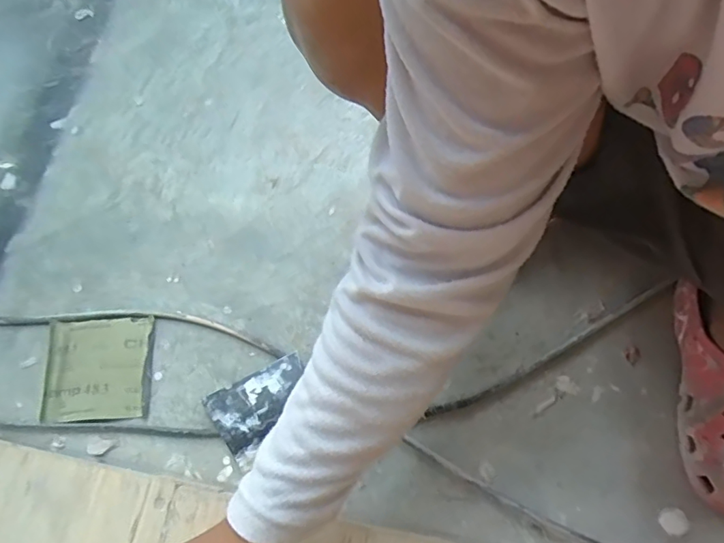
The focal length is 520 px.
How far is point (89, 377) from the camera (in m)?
0.573
